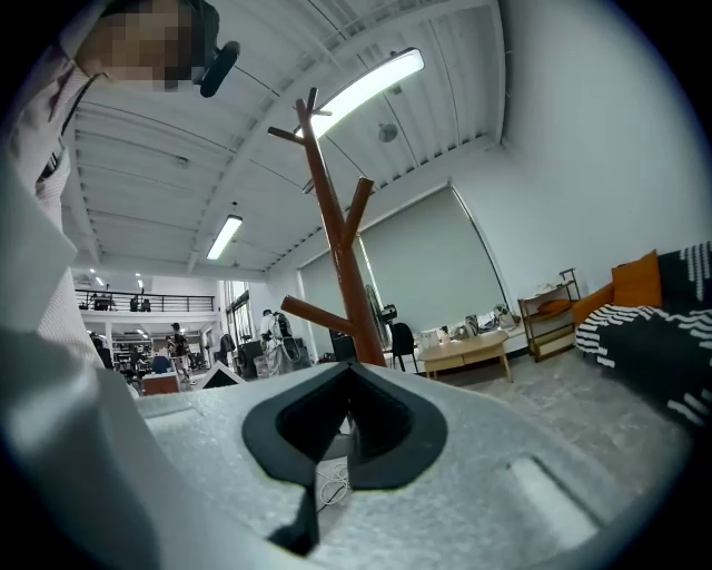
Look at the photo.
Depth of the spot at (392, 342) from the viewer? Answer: Approx. 232 centimetres
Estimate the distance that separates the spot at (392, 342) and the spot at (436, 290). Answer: Approx. 99 centimetres
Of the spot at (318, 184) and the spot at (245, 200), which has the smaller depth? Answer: The spot at (318, 184)
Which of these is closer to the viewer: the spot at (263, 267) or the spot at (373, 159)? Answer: The spot at (373, 159)
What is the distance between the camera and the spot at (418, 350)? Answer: Approx. 216 centimetres
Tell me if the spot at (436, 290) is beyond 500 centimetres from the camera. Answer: Nope
